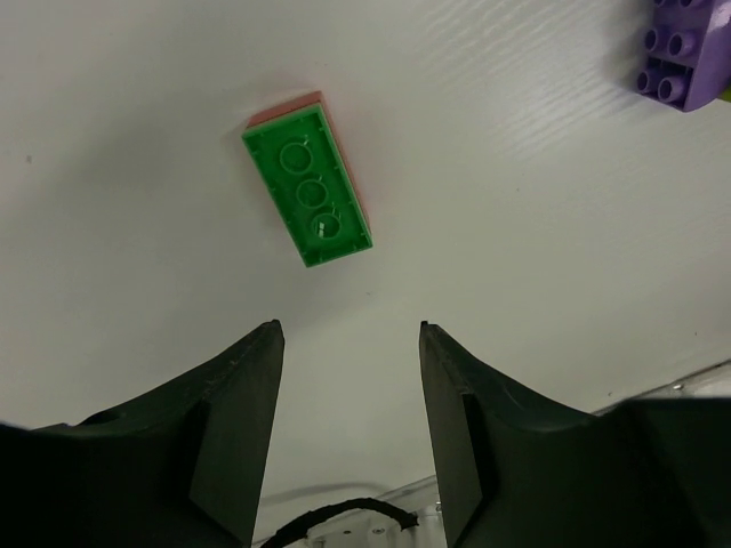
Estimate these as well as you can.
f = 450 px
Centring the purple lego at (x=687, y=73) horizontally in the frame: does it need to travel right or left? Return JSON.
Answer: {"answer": "left"}
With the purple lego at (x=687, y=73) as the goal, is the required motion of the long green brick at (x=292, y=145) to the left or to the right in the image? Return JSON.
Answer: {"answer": "right"}
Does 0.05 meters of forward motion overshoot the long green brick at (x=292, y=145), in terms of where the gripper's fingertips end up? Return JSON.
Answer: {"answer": false}
